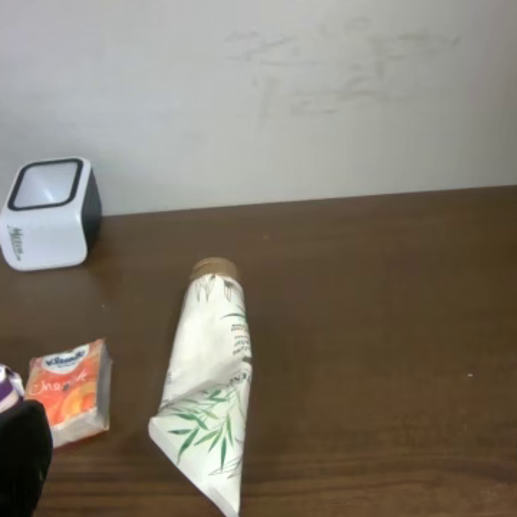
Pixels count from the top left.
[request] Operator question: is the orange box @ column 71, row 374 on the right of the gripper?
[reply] no
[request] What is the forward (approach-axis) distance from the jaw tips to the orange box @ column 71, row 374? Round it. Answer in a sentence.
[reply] Along the tool axis, the orange box @ column 71, row 374 sits beyond the tool tip by 7 in.
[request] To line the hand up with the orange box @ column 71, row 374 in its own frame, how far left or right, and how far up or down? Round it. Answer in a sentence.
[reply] The alignment correction needed for the orange box @ column 71, row 374 in the gripper's own frame is 6 in to the left and 5 in down.
